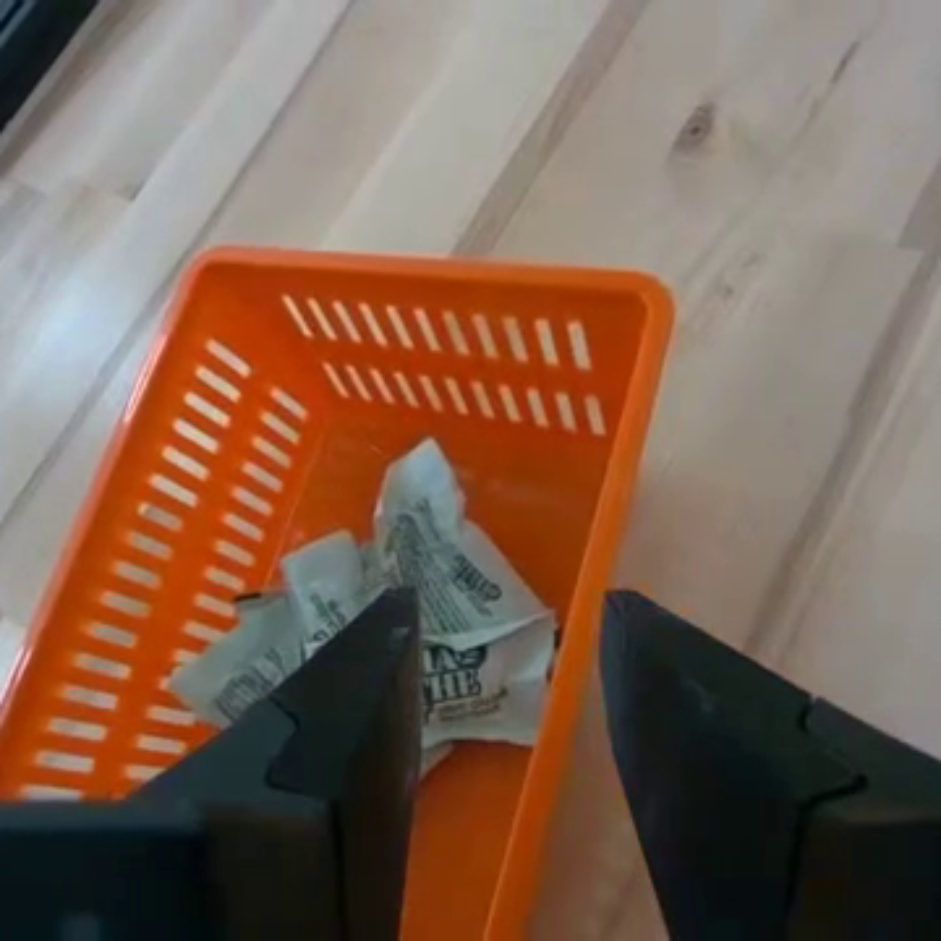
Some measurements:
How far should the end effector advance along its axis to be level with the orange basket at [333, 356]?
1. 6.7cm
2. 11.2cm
2. 11.2cm
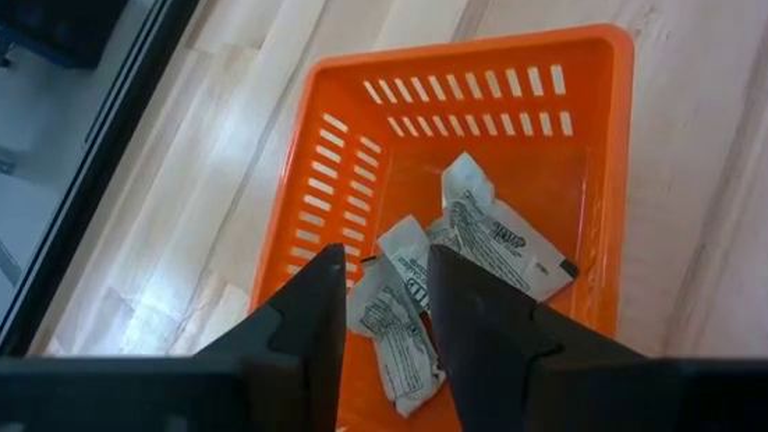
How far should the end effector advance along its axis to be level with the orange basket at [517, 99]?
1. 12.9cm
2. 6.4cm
2. 6.4cm
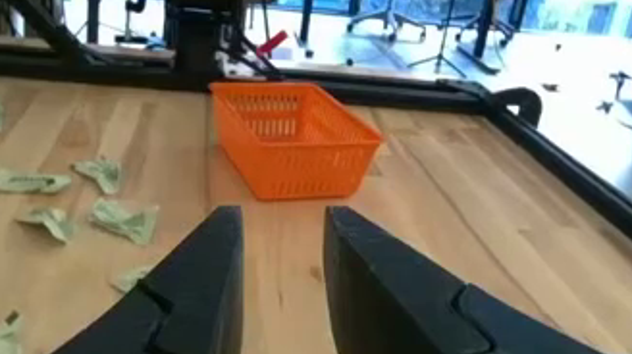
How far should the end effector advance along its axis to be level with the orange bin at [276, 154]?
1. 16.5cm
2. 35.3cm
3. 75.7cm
2. 35.3cm
